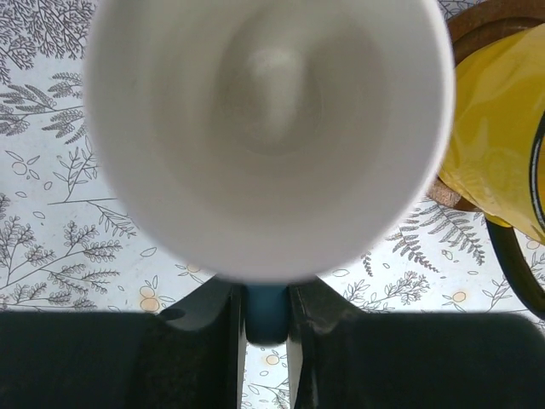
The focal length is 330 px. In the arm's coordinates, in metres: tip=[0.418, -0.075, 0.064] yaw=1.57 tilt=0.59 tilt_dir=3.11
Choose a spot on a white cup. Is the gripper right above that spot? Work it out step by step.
White cup: at (267, 132)
Where the gripper would land: (266, 250)
Error right in the image ≈ 0.001 m
Error up in the image ≈ 0.051 m
Image right, in the arm's axes = (cos(yaw), sin(yaw)) = (cos(1.57), sin(1.57)) = (0.001, 1.000)
Image up, in the arm's axes = (-sin(yaw), cos(yaw)) = (-1.000, 0.001)
Move = error right · image right + error up · image up = 0.001 · (0.001, 1.000) + 0.051 · (-1.000, 0.001) = (-0.051, 0.001) m
New position = tip + move = (0.418, -0.075) + (-0.051, 0.001) = (0.367, -0.074) m
Distance to move = √((-0.051)² + 0.001²) = 0.051 m
Lined up (within 0.02 m)? 0.051 ≥ 0.02, so no
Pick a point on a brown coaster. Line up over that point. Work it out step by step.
Brown coaster: at (492, 20)
Where the gripper would land: (266, 250)
Error right in the image ≈ 0.110 m
Error up in the image ≈ 0.103 m
Image right, in the arm's axes = (cos(yaw), sin(yaw)) = (cos(1.57), sin(1.57)) = (0.001, 1.000)
Image up, in the arm's axes = (-sin(yaw), cos(yaw)) = (-1.000, 0.001)
Move = error right · image right + error up · image up = 0.110 · (0.001, 1.000) + 0.103 · (-1.000, 0.001) = (-0.103, 0.110) m
New position = tip + move = (0.418, -0.075) + (-0.103, 0.110) = (0.315, 0.035) m
Distance to move = √((-0.103)² + 0.110²) = 0.151 m
Already lined up (within 0.02 m)? 0.151 ≥ 0.02, so no
